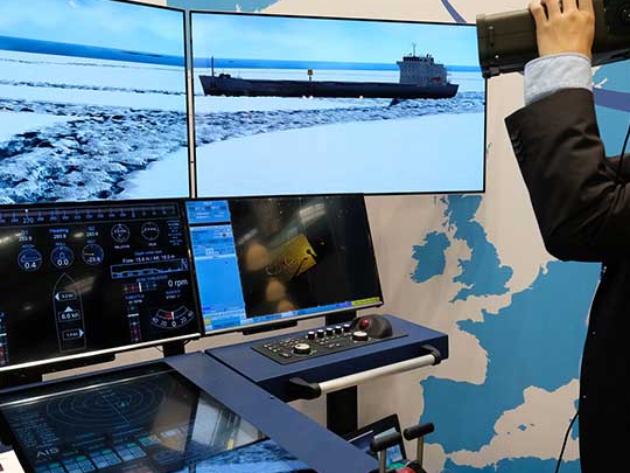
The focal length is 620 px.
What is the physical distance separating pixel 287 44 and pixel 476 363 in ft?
5.03

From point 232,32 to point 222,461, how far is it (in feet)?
4.82

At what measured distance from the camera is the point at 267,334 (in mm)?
2668

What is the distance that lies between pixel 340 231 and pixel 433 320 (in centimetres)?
86

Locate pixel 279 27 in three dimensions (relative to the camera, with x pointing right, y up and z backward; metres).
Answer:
(-0.12, 0.72, -2.12)

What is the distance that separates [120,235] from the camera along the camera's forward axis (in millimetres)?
1631

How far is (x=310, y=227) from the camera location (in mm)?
1982

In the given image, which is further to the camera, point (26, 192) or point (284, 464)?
point (26, 192)

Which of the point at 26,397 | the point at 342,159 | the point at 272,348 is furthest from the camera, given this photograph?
the point at 342,159

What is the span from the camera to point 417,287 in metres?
2.68

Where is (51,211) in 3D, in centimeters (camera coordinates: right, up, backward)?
(-66, 6, -156)

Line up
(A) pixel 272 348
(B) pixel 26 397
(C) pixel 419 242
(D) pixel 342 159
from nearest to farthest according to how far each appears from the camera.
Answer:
(B) pixel 26 397 → (A) pixel 272 348 → (D) pixel 342 159 → (C) pixel 419 242

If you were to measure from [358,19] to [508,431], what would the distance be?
70.5 inches

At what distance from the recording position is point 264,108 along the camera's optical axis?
7.04 ft

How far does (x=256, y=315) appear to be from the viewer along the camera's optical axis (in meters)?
1.83

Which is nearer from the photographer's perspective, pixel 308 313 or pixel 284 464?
pixel 284 464

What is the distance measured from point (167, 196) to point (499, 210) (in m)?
1.33

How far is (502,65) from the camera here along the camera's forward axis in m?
1.08

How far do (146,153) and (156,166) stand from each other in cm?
5

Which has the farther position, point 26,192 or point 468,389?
point 468,389

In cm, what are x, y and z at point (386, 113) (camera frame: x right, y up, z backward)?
(26, 45, -227)

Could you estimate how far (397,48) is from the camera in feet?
7.32

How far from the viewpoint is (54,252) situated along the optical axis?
5.05 ft
